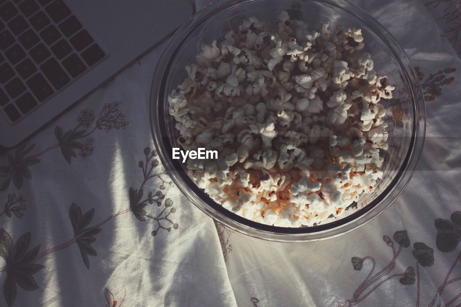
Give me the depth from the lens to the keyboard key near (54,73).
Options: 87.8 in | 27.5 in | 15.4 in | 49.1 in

15.4 in

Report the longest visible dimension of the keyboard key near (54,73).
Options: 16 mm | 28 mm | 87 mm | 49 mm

28 mm

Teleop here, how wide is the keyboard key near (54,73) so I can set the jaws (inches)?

0.7 in

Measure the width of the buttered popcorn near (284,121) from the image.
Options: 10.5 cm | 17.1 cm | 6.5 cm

17.1 cm

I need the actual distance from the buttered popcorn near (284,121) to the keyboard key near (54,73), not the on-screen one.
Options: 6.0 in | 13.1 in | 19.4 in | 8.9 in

8.9 in

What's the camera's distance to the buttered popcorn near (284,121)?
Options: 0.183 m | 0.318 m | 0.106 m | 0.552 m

0.318 m

